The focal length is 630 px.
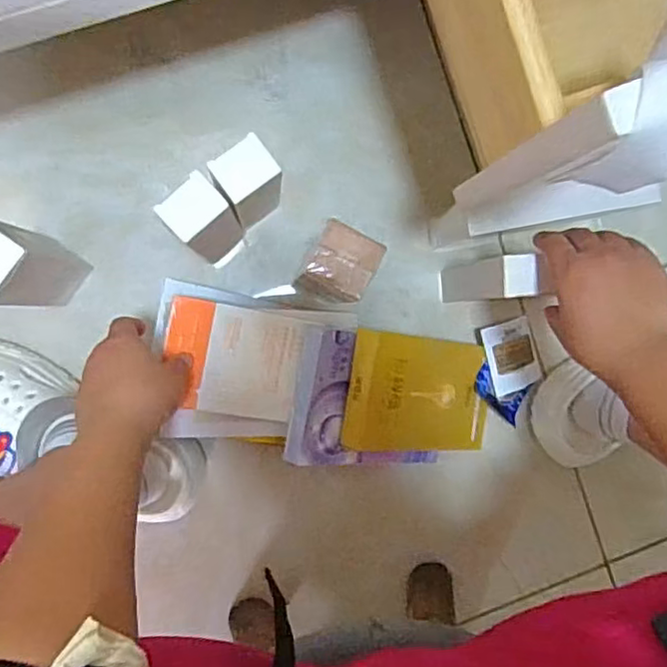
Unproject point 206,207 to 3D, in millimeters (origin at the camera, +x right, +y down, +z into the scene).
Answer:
(-96, -96, 475)

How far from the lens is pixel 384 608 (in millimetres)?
645

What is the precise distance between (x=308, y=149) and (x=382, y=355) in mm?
230

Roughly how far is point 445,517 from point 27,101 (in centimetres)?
61.3

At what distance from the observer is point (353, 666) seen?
39.7cm

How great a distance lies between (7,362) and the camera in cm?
57.3

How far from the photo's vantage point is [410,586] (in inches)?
25.74

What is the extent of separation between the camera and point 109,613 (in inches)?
11.41

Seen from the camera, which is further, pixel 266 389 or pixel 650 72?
pixel 266 389

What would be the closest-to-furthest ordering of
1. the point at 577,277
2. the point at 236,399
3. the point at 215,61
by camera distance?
the point at 577,277 < the point at 236,399 < the point at 215,61

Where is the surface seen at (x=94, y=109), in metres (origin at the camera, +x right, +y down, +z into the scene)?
(-0.233, -0.218, 0.609)

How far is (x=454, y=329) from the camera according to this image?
2.142ft

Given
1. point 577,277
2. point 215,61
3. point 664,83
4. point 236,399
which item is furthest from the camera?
point 215,61

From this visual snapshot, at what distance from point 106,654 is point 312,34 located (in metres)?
0.567

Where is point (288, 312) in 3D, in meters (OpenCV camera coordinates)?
(-0.040, -0.019, 0.548)

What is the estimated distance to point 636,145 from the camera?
0.245 meters

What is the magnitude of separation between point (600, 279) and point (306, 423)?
0.854ft

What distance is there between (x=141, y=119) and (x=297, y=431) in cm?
33.8

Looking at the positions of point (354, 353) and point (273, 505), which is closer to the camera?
point (354, 353)

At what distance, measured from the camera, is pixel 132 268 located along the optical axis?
62.2 cm

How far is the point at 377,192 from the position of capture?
0.640 meters

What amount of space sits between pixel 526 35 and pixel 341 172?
0.332 metres

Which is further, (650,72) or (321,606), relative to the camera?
(321,606)
